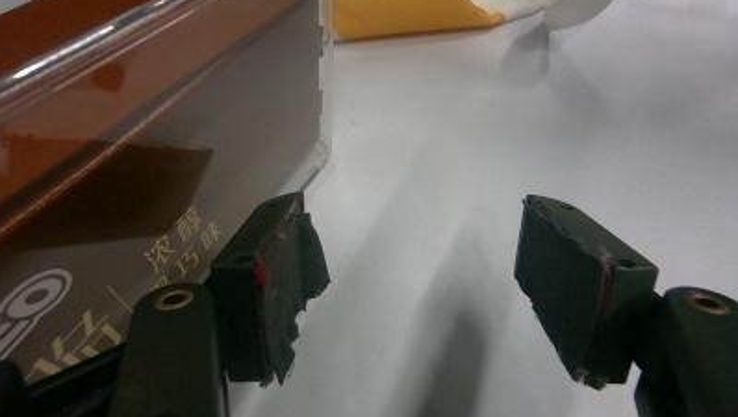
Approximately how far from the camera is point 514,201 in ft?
0.485

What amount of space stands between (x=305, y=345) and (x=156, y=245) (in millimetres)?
48

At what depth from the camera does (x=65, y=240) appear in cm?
6.5

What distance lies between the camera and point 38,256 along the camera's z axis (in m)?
0.062

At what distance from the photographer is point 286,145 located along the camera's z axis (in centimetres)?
12.3

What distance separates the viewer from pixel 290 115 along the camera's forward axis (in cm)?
11.8

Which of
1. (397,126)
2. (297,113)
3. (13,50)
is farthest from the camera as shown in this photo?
(397,126)

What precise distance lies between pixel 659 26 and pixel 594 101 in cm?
10.2

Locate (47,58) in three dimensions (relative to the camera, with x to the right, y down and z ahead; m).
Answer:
(-0.040, -0.019, 0.050)

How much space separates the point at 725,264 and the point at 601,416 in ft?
0.260

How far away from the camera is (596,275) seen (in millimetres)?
69

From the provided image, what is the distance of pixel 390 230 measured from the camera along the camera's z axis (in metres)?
0.136

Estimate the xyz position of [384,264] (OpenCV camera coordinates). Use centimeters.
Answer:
(0.5, 1.8, 12.8)

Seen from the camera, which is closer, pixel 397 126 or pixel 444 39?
pixel 397 126

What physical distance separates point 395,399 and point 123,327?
6.6 cm

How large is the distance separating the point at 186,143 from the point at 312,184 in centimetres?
6.5

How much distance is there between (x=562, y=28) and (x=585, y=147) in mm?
76

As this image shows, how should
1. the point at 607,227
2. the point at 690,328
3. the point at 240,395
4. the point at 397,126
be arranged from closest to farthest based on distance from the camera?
the point at 690,328 < the point at 240,395 < the point at 607,227 < the point at 397,126

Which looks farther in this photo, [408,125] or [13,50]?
[408,125]

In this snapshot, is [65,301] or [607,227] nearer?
[65,301]

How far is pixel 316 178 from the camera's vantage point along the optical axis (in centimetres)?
14.7

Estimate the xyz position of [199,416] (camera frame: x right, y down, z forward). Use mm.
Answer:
(-19, 23, 45)

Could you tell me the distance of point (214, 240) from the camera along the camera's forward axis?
10.4cm
